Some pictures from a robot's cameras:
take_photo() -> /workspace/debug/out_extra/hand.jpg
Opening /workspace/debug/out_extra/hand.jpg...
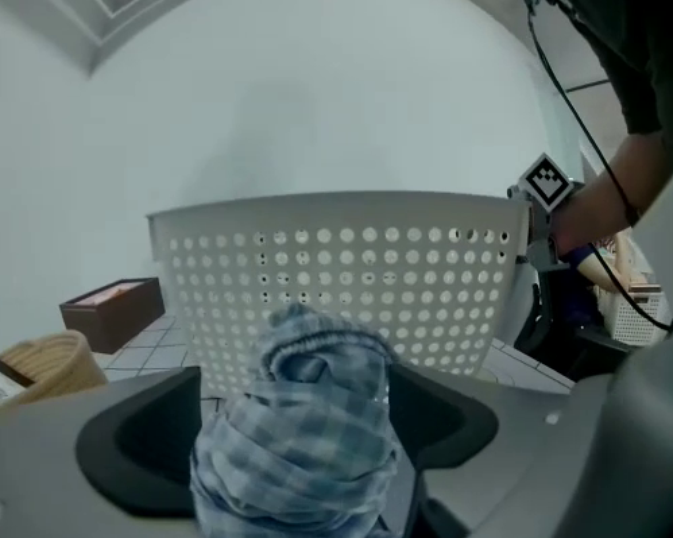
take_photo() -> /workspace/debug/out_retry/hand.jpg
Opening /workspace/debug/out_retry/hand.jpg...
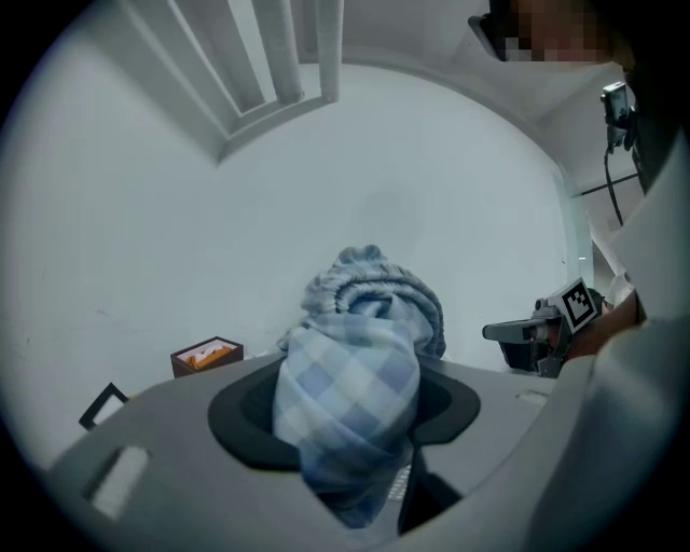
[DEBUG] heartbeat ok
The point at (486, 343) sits 61 centimeters from the camera.
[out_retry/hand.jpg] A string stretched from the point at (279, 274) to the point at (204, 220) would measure 45 centimeters.
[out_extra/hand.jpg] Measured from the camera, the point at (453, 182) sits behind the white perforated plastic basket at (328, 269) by 56 centimeters.
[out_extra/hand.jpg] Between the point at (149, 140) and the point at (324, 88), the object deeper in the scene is the point at (324, 88).
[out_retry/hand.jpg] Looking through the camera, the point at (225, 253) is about 58 centimeters away.
